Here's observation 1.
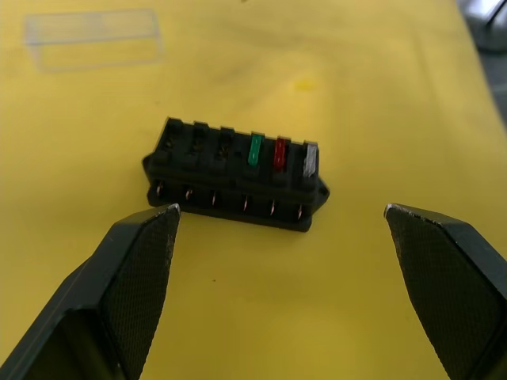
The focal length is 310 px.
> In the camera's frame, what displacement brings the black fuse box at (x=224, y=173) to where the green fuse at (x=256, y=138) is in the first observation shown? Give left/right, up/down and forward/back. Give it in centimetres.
right 2, up 2, forward 0
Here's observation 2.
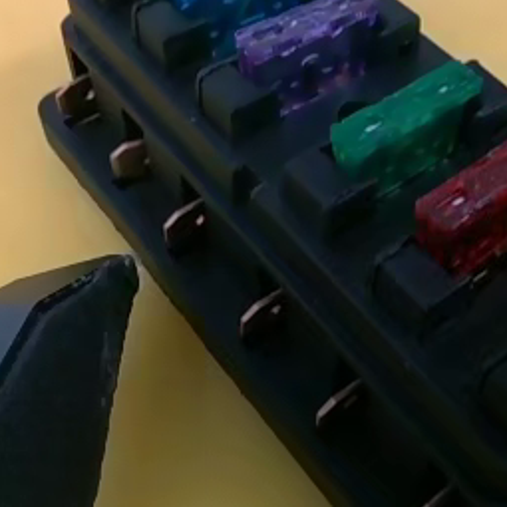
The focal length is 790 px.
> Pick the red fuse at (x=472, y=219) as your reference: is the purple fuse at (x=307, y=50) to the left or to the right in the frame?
left
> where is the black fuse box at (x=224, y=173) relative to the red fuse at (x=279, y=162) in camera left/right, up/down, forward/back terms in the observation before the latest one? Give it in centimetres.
left 3, down 1, forward 0
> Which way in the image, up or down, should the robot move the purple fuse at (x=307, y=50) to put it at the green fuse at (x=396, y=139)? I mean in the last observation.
down
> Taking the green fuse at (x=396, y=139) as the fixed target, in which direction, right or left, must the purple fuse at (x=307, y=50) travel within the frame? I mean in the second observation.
right
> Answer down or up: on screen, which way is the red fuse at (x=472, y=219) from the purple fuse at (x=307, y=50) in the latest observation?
down
